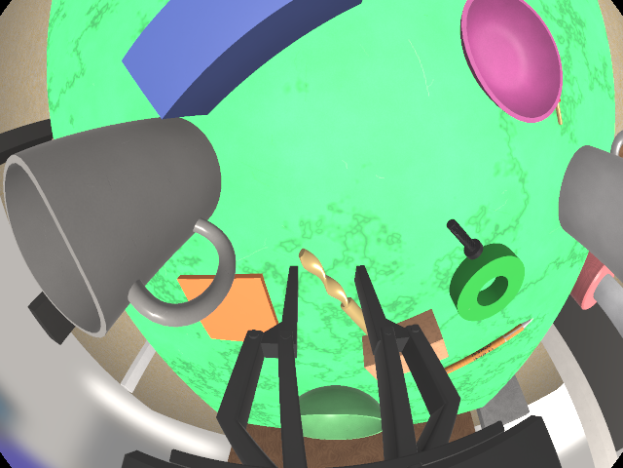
How far is the bolt near (470, 246) to the tile near (237, 307)?
Approximately 19.3 cm.

20 cm — is the bowl near (503, 62) closer than that to the camera? (yes/no)
Yes.

Need depth of the spot at (315, 350) from the camera.
It's roughly 22.3 cm from the lens.

What's the distance from my viewpoint to the mug near (117, 218)?
It's roughly 6.3 cm from the lens.

The bolt near (470, 246) — depth?
Close to 14.1 cm.

Taking 8 cm as the threshold, is the spot at (309, 124) beyond it from the camera? (yes/no)
Yes.

